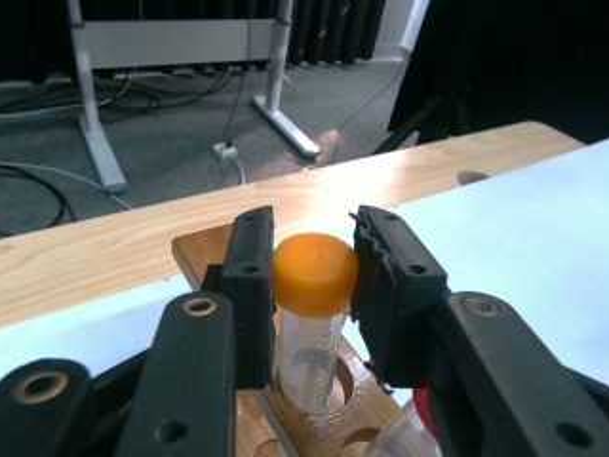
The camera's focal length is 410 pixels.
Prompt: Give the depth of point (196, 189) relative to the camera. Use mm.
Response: 1352 millimeters.

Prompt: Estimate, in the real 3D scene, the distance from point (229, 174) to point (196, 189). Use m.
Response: 0.145 meters.

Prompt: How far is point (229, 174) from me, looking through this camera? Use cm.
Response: 144.6 centimeters.

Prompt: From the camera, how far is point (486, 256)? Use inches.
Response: 13.0 inches.

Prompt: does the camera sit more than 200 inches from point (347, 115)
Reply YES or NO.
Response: NO.

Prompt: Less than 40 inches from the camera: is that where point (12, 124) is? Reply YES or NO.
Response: NO.

